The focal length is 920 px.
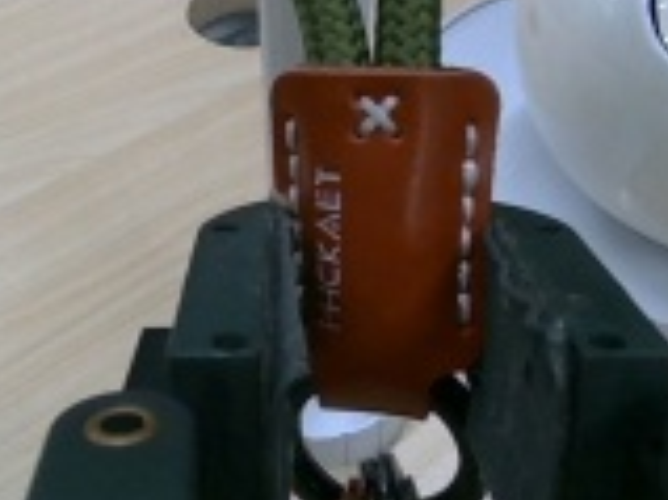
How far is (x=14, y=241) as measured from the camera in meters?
0.30

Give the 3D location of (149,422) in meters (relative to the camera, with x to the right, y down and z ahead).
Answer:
(-0.014, 0.013, 0.069)

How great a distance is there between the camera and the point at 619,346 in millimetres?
76

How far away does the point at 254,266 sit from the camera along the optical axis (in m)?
0.09

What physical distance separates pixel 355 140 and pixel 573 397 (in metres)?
0.03

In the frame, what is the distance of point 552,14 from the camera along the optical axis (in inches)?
9.58

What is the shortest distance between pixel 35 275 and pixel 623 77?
0.607 ft

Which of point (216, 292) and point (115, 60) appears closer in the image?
point (216, 292)

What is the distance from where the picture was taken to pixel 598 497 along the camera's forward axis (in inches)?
3.04

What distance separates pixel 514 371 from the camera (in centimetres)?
8.5

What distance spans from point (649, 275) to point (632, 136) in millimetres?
55

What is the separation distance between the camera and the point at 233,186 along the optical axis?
0.32 metres

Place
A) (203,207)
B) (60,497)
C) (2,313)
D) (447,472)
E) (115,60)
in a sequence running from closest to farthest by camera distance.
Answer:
(60,497)
(447,472)
(2,313)
(203,207)
(115,60)

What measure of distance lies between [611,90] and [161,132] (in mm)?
168

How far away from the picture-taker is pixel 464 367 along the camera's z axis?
0.312 feet

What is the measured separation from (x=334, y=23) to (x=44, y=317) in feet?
0.69

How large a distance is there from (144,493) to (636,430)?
1.57 inches

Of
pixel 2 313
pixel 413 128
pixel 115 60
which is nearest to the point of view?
pixel 413 128

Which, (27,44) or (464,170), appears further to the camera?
(27,44)

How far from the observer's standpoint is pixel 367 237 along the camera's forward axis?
91 mm

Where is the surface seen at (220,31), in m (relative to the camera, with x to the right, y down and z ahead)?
(-0.047, -0.091, 0.374)

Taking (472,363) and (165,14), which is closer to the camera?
(472,363)

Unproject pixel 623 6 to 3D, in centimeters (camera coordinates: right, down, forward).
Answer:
(6.9, -5.9, 21.9)
